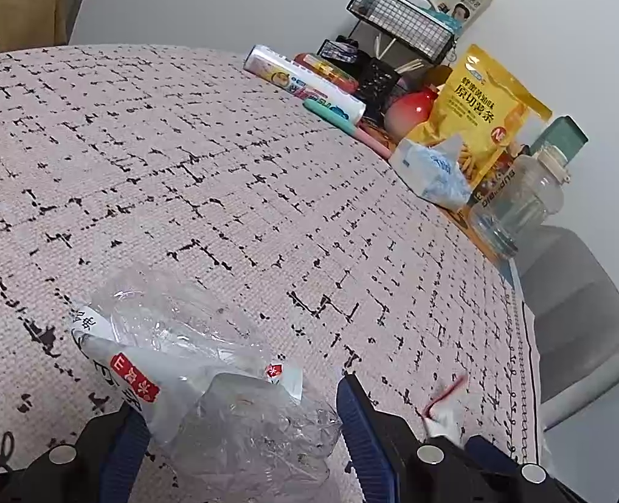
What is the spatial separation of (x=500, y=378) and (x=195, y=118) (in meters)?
0.39

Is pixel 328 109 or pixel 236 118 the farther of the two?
pixel 328 109

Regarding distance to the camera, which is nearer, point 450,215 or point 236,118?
point 236,118

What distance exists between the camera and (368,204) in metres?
0.41

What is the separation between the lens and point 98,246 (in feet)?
0.56

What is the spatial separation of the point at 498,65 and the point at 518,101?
79mm

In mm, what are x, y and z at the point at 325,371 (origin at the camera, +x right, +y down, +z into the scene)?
(10, 66, 201)

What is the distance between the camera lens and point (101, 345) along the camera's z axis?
0.277ft

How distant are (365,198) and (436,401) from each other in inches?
9.36

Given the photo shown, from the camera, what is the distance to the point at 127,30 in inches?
47.74

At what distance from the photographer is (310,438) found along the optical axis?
0.11 m

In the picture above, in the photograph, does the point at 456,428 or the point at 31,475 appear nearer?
the point at 31,475

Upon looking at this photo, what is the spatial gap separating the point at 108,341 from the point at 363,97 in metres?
0.87

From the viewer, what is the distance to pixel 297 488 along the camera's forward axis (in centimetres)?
10.1

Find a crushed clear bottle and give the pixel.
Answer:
[245, 434]

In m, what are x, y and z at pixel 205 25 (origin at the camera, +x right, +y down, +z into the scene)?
(-0.324, -0.804, 1.102)

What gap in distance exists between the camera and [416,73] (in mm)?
794

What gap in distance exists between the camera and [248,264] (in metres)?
0.23
